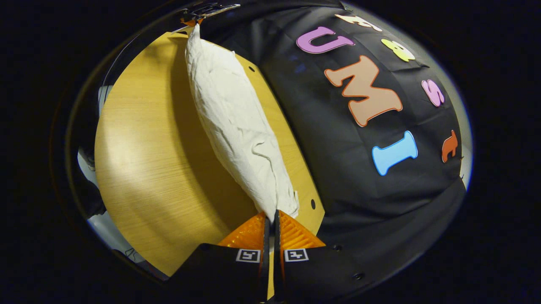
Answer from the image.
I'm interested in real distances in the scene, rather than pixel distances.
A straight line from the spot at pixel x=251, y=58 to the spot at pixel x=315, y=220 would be 113.1 centimetres long.
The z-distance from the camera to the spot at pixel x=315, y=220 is 53.4 centimetres.
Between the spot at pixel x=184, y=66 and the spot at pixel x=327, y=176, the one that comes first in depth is the spot at pixel x=184, y=66.
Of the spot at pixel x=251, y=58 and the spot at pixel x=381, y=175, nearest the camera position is the spot at pixel x=381, y=175.
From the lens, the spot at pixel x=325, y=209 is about 69.0 centimetres away.
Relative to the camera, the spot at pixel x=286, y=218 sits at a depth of 12.0 centimetres.
